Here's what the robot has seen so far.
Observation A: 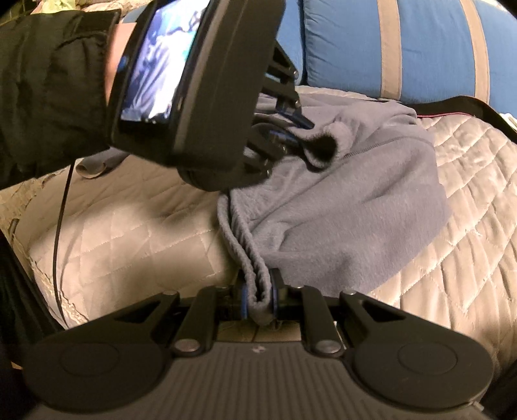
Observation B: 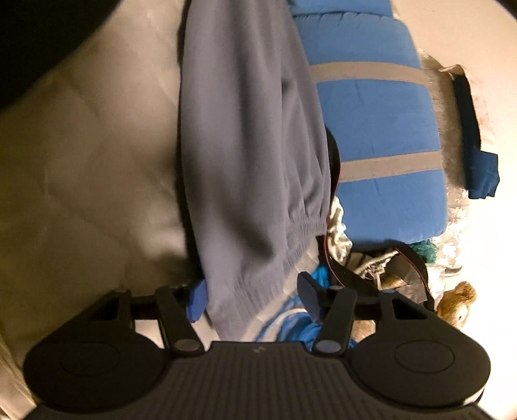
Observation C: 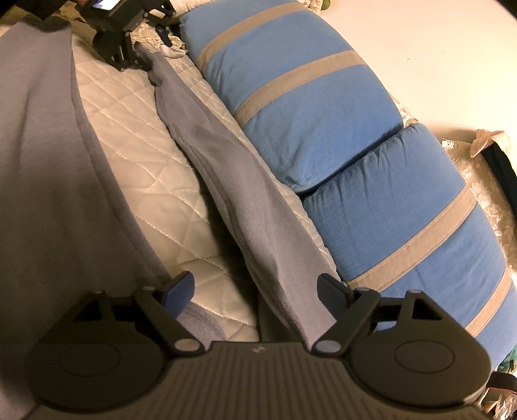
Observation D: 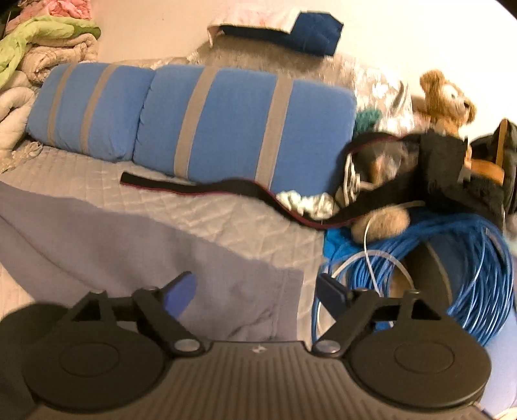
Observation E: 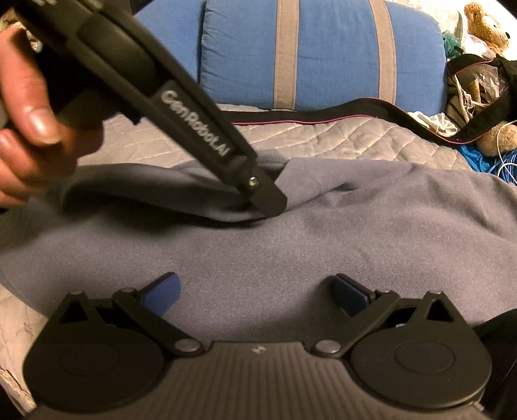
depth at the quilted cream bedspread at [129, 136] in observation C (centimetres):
19.6
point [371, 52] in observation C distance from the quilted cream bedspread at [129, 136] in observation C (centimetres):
89.7
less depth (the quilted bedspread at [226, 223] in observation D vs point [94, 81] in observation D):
quilted bedspread at [226, 223] in observation D
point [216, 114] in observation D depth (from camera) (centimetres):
56.2
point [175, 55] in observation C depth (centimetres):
45.0
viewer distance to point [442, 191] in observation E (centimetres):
18.0
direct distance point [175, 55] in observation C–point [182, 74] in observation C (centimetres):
8.4
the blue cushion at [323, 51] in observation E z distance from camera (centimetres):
38.7
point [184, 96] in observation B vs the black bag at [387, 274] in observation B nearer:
point [184, 96] in observation B
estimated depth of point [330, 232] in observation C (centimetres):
39.9
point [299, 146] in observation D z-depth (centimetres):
55.1
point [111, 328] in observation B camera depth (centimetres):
5.7
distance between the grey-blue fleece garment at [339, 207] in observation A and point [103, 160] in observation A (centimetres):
34.6
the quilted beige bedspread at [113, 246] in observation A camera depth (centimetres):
20.8
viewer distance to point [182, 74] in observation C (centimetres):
43.7
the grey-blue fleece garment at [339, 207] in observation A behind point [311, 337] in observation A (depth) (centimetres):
11.6
